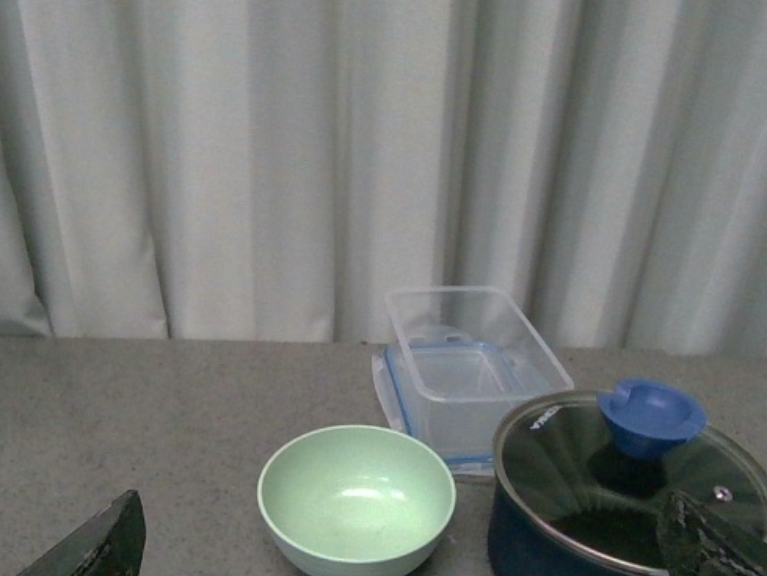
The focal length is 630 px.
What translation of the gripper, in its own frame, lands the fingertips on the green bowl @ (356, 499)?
Right 0.5 cm / down 25.7 cm / forward 28.6 cm.
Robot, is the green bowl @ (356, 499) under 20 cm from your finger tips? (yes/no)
No.
